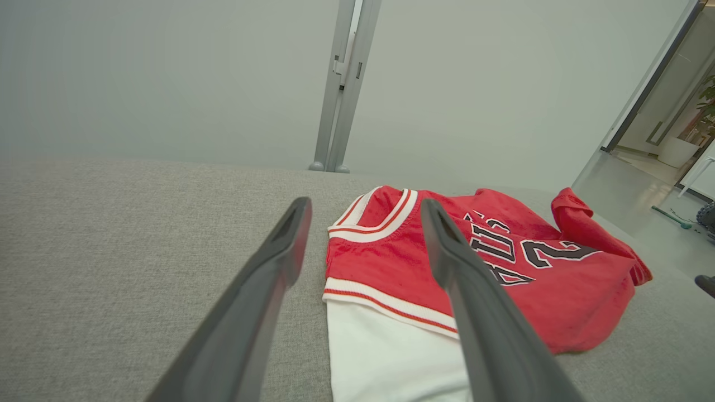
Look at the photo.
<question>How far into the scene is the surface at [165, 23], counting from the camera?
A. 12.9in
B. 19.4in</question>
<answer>B</answer>
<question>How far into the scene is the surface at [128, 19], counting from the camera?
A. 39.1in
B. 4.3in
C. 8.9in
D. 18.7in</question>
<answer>D</answer>
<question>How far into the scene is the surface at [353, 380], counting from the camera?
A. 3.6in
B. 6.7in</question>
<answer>B</answer>
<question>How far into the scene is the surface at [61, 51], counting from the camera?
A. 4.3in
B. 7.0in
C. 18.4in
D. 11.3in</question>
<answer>C</answer>
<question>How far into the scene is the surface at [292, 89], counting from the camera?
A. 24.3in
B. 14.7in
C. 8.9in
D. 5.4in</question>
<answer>A</answer>
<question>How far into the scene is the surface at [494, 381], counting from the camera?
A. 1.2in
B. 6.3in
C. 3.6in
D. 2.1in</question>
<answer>D</answer>
